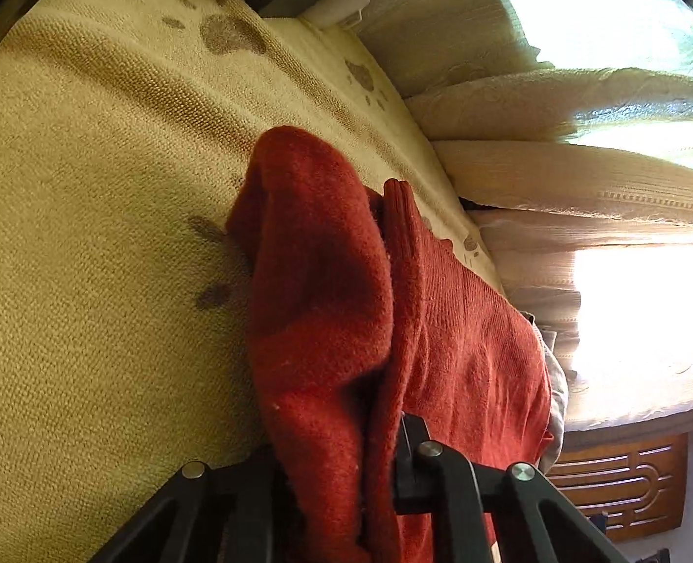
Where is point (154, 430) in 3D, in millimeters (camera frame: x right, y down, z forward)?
(-55, 40, 65)

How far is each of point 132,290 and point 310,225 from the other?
0.179 ft

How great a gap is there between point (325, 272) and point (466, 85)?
0.939 ft

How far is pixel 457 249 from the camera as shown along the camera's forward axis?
0.31 m

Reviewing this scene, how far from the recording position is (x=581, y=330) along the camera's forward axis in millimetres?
506

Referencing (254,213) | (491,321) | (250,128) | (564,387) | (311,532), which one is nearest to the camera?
(311,532)

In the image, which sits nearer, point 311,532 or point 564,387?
point 311,532

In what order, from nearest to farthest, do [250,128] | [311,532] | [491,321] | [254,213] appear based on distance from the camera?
[311,532] < [254,213] < [250,128] < [491,321]

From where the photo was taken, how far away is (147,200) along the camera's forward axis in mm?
77

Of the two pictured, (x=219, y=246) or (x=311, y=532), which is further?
(x=219, y=246)

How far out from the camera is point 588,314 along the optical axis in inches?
18.17

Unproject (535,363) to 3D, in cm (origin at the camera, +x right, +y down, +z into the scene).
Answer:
(21.9, 9.1, 28.9)

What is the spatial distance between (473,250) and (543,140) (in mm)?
167

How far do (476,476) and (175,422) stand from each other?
0.09 meters

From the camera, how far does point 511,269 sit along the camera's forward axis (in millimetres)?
436

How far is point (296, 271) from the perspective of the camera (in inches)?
2.83

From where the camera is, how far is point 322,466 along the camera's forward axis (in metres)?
0.06

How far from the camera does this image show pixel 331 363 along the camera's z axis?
0.230 feet

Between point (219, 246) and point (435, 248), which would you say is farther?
point (435, 248)

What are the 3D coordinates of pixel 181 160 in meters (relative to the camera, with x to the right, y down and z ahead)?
(-0.058, -0.044, 0.089)

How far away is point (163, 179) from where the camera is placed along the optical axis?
0.08 metres

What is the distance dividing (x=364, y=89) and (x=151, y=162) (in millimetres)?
203

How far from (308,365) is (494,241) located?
1.339ft
